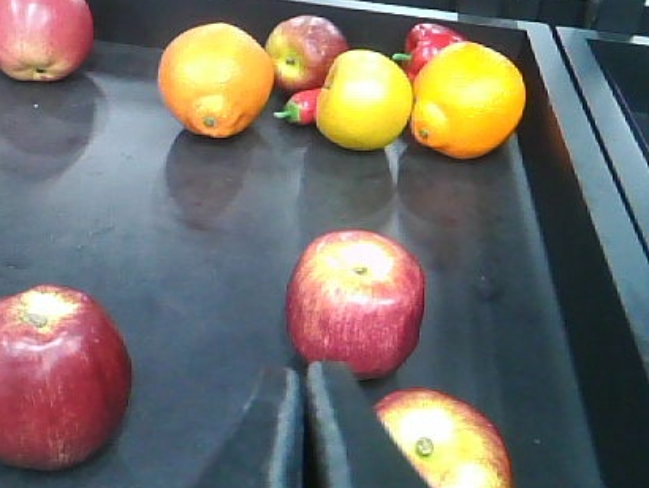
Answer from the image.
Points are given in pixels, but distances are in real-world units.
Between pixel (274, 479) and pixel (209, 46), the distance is 57.9 cm.
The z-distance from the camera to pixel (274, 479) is 8.5 cm.
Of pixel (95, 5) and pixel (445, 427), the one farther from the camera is pixel (95, 5).
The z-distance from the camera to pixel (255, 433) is 9.5 cm.
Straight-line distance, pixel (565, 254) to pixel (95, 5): 53.6 cm.
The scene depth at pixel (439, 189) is 63.8 cm.
